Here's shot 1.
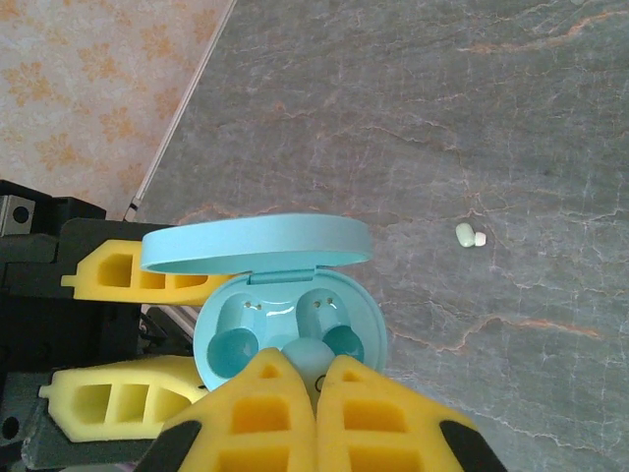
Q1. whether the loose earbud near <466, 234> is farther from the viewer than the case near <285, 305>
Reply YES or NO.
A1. YES

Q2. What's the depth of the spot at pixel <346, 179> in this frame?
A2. 41.7 centimeters

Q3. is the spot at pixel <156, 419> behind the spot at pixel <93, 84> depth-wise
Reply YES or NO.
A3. NO

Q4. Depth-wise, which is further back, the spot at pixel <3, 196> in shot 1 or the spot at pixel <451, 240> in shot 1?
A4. the spot at pixel <451, 240> in shot 1

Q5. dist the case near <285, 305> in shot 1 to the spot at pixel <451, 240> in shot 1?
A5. 27.4 centimeters

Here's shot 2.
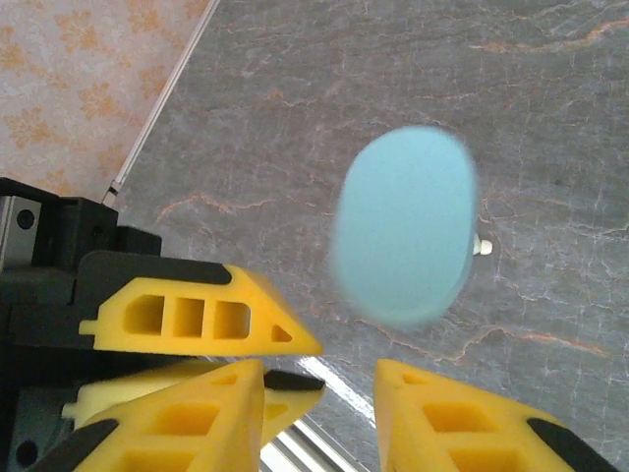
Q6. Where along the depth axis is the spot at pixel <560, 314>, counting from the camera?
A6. 29.6 centimeters

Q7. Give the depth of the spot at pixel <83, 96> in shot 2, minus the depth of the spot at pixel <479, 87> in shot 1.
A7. 17.3 centimeters

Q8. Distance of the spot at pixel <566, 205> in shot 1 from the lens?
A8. 31.1 centimeters

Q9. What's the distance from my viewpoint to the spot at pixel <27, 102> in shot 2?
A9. 49.0 centimeters

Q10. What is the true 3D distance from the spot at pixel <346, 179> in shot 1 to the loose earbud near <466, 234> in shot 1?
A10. 14.2 centimeters

